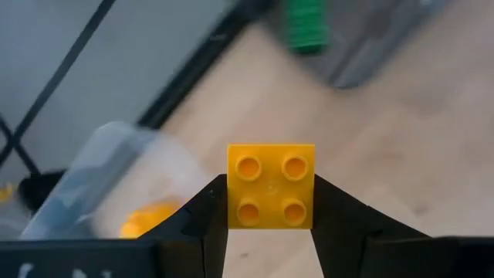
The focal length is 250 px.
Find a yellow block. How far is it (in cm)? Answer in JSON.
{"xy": [270, 173], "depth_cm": 8.9}
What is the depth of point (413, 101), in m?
0.22
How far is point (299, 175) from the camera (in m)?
0.09
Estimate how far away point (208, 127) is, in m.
0.29
